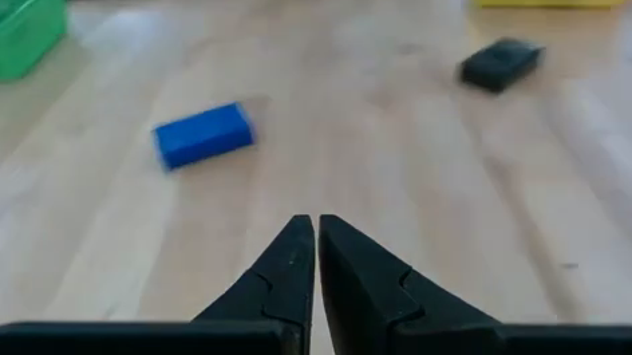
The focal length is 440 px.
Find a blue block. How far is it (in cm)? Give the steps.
Location: (204, 137)
Edge pixels: (156, 150), (248, 121)
Apparent size = sqrt((248 - 156)^2 + (150 - 121)^2) = 96 px
Real size ≈ 6.3 cm
Distance = focal length * real size / apparent size = 440 * 6.3 / 96 = 28.9 cm
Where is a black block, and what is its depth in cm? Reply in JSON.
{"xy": [498, 63], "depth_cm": 31.5}
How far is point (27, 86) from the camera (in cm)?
40.4
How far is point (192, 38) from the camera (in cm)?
44.9
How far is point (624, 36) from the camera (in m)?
0.36
